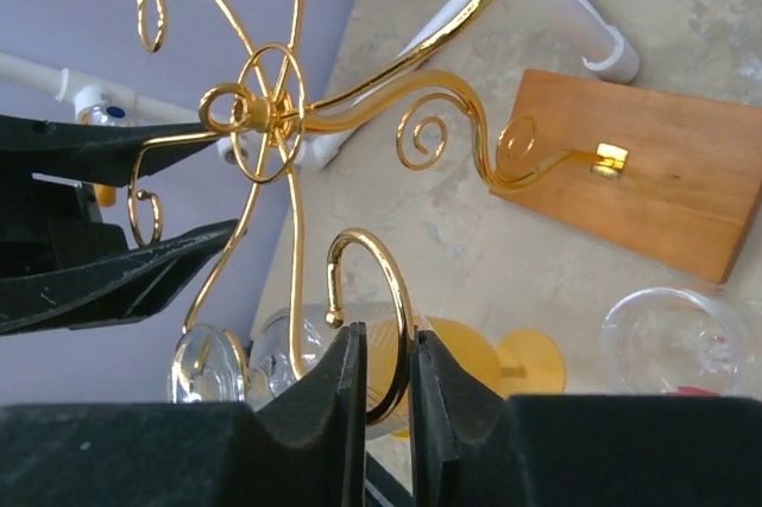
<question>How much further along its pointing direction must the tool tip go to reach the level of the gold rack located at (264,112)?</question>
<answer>8.8cm</answer>
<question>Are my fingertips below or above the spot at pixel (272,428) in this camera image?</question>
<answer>above</answer>
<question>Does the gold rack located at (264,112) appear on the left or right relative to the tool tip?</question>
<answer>left</answer>
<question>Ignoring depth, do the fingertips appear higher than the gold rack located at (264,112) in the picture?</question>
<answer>no</answer>
